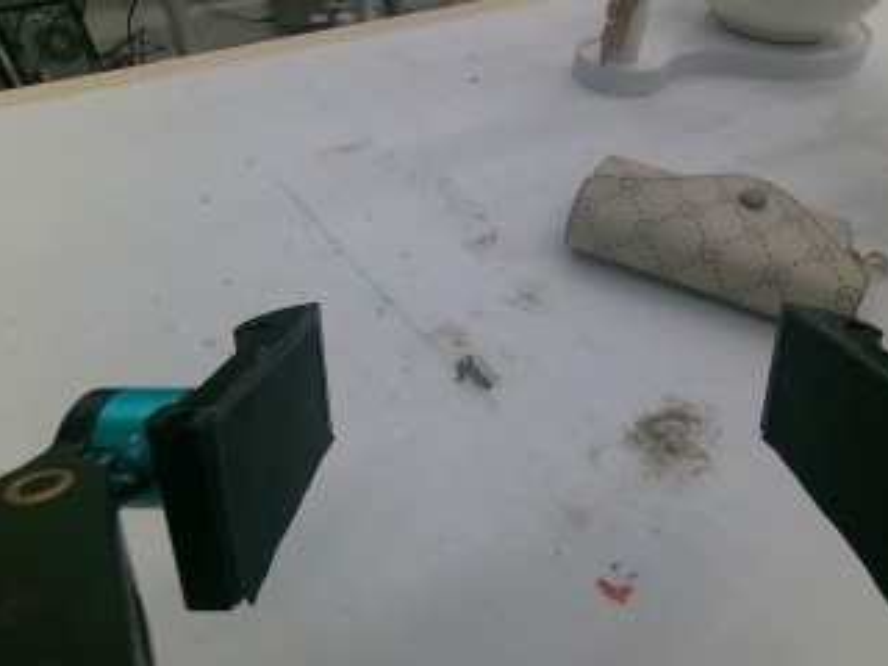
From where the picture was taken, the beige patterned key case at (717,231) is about 222 millimeters away.
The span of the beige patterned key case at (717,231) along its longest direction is 106 millimeters.
